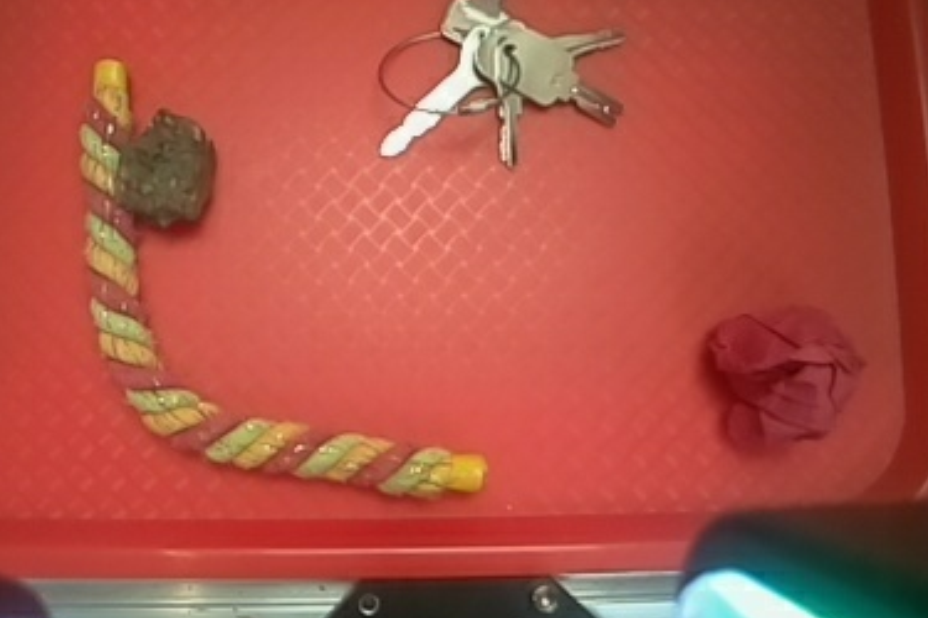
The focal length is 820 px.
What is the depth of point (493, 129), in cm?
30.1
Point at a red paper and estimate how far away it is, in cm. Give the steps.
Pixel: (780, 381)
Endpoints: (772, 312), (801, 440)
Size in the image = sqrt((801 - 772)^2 + (440 - 312)^2) = 131 px
Real size: about 4.2 cm
Depth = focal length * real size / size in the image = 820 * 4.2 / 131 = 26.3 cm
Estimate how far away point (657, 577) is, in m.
0.288
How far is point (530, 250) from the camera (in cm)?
29.8
